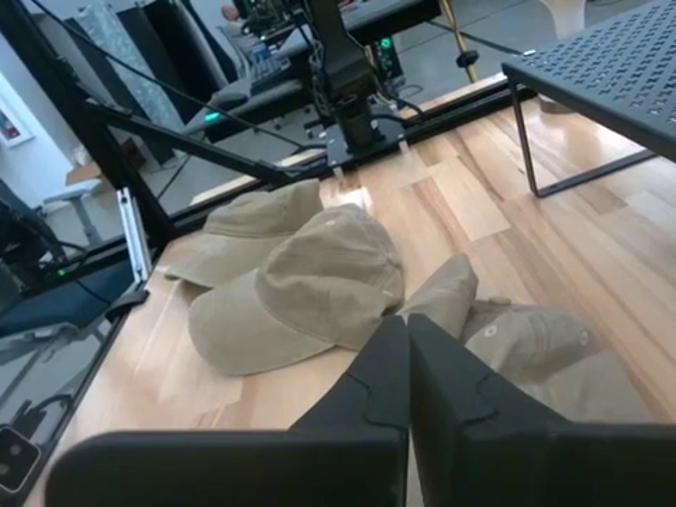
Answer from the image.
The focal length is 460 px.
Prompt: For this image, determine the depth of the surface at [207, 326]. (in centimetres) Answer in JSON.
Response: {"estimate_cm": 42.1}

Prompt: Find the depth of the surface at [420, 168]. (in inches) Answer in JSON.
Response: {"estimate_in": 24.6}

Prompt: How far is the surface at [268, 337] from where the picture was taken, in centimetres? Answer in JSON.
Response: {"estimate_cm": 39.9}

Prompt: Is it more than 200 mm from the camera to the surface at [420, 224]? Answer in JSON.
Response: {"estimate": true}

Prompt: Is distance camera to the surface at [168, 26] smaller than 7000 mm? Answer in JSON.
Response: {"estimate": true}

